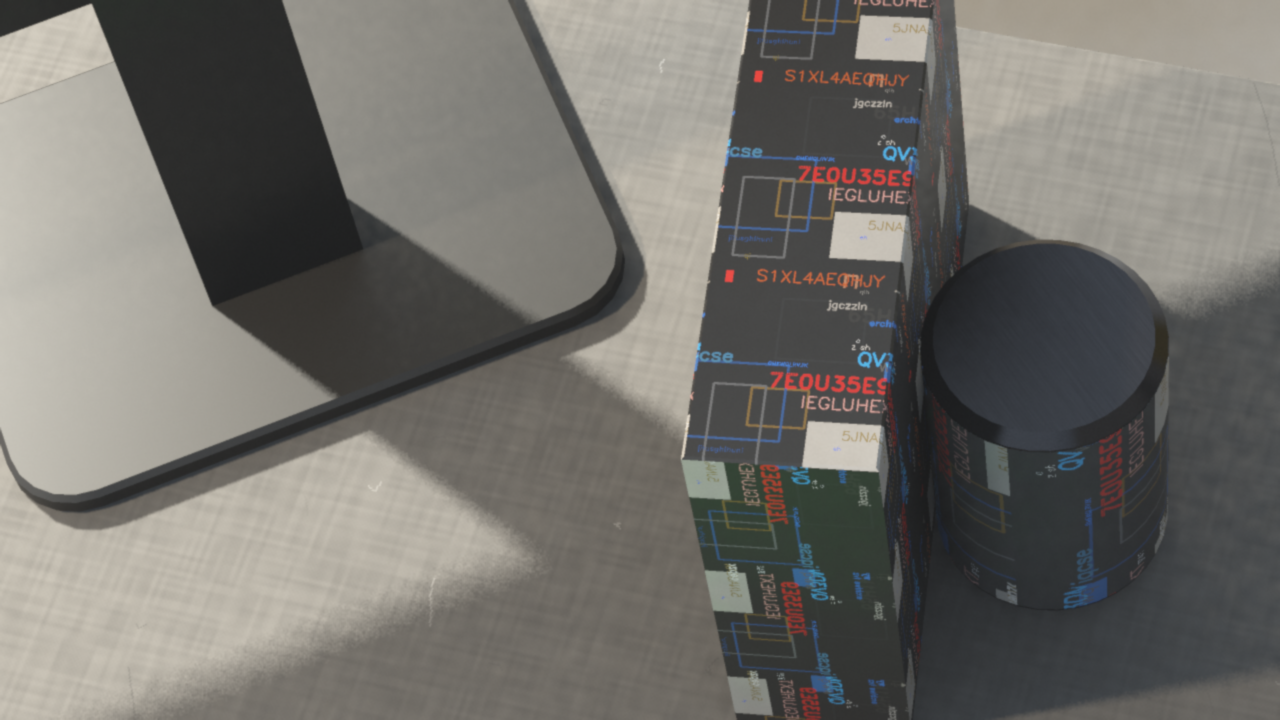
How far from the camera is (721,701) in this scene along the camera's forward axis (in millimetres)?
1204

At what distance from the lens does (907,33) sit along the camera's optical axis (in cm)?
112.3

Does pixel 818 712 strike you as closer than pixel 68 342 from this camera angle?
Yes

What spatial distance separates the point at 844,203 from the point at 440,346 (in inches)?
8.76

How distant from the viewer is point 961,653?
1203mm

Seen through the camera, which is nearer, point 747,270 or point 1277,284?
point 747,270

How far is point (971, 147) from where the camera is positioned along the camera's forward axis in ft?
4.273

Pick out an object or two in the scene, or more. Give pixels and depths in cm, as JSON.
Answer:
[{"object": "can", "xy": [1048, 422], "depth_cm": 111.7}]

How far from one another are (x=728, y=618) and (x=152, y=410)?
241 mm

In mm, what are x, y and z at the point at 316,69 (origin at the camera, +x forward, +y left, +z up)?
(1339, 114, 102)

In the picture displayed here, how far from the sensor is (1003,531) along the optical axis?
1165mm

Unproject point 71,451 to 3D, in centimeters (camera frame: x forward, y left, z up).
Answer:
(126.9, 19.0, -3.1)

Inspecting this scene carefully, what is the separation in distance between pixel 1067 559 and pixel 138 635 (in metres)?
0.305

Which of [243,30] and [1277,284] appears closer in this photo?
[243,30]

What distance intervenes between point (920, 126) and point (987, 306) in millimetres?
64

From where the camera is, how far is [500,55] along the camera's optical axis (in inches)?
52.49

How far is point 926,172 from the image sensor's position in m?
1.135

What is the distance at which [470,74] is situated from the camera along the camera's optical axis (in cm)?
133.1
